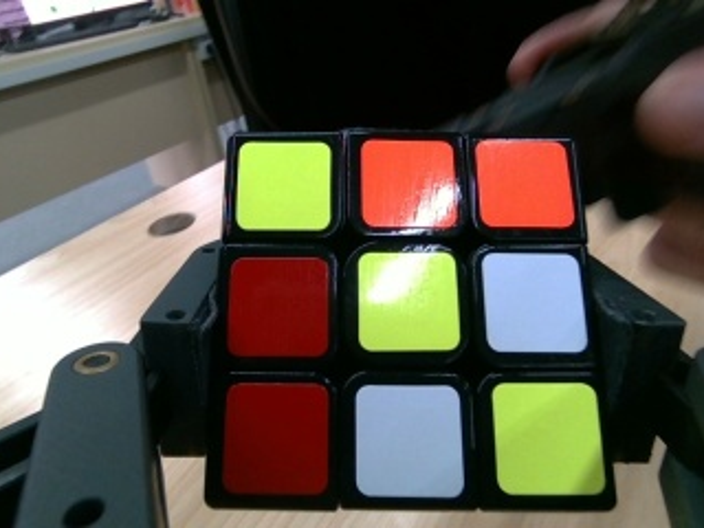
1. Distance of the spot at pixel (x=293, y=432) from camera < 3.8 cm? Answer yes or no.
no
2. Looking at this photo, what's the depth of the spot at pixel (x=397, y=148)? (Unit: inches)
3.3 in
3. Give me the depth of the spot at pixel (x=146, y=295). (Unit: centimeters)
38.3 cm
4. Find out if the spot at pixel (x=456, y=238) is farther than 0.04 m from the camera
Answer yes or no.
yes
